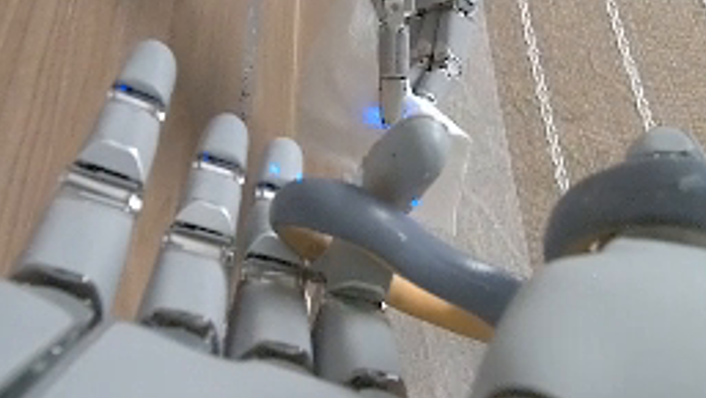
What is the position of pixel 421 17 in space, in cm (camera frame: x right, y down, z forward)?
(4.9, -11.7, 43.0)

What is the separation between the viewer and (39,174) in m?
0.30

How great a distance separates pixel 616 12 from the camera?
2.560ft

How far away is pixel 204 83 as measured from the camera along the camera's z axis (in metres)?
0.49

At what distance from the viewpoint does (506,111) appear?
2.529ft

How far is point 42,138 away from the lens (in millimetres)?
313

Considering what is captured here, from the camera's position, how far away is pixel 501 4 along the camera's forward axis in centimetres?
85.4

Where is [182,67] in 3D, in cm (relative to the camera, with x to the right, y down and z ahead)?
(-12.4, -8.9, 45.8)

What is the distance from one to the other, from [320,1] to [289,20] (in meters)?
0.15

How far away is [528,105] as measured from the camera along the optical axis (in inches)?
30.01

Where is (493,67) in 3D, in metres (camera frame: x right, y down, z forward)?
(0.188, -0.162, 0.811)

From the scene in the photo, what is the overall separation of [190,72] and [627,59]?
0.54 m

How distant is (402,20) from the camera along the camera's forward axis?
370mm

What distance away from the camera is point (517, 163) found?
729 millimetres
